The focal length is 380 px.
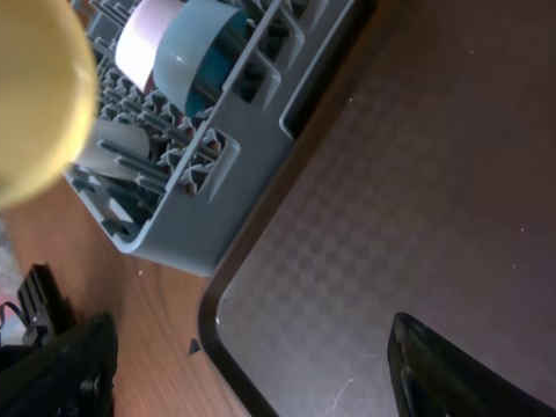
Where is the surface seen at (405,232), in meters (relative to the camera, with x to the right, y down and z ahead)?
(0.094, 0.018, 0.288)

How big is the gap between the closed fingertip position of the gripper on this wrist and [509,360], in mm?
208

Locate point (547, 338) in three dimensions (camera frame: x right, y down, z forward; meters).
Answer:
(0.154, 0.075, 0.227)

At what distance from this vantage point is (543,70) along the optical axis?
268 mm

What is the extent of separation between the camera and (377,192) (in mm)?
308

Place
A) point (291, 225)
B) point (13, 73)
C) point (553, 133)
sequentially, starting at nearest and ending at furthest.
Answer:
1. point (13, 73)
2. point (553, 133)
3. point (291, 225)

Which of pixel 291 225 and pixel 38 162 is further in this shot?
pixel 291 225

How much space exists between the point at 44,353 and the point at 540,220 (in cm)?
27.2

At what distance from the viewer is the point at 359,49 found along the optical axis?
354 mm

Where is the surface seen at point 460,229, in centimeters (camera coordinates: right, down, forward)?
(12.5, 1.5, 26.8)

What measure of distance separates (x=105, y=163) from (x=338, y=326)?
323 mm

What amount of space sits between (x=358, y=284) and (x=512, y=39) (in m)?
0.211

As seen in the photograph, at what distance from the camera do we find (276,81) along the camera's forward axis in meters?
0.328

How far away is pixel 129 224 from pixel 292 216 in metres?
0.163

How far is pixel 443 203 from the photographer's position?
10.99 inches

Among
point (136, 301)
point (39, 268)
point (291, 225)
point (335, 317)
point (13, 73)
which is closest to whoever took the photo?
point (13, 73)

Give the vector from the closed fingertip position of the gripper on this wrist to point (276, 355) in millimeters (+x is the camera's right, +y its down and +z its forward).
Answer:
(6, 89, 222)

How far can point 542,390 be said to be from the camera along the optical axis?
22.2 centimetres

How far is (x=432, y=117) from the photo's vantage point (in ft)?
0.986

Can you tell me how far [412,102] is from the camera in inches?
12.33

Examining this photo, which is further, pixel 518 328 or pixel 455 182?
pixel 455 182

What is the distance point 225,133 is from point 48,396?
0.263 m

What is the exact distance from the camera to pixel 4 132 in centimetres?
23.0

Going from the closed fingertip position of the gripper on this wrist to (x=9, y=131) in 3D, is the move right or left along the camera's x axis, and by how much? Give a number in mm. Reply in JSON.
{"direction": "left", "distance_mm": 168}

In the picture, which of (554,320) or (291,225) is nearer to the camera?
(554,320)

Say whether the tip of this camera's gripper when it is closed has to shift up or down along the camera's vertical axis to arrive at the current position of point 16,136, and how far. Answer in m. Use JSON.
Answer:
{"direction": "up", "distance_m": 0.082}

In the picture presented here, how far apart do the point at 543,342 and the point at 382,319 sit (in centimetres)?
9.3
